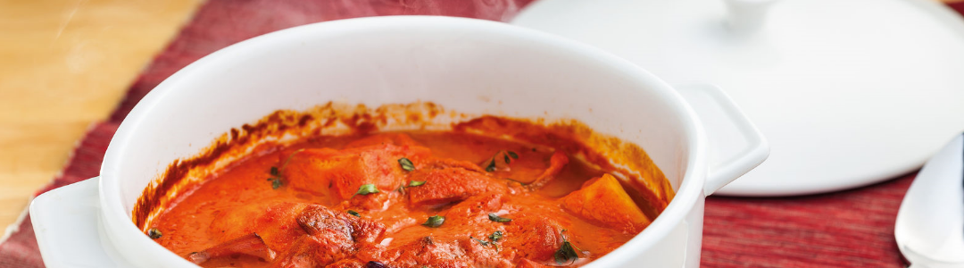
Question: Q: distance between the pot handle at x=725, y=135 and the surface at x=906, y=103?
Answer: Around 8.1 inches, point to point.

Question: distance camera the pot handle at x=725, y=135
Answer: Around 15.1 inches.

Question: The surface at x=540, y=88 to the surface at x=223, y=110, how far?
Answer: I get 4.2 inches.

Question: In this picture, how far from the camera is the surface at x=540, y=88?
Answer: Roughly 18.0 inches.

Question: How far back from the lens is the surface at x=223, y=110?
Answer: The depth is 17.4 inches.

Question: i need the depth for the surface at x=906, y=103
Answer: It's 22.0 inches away.

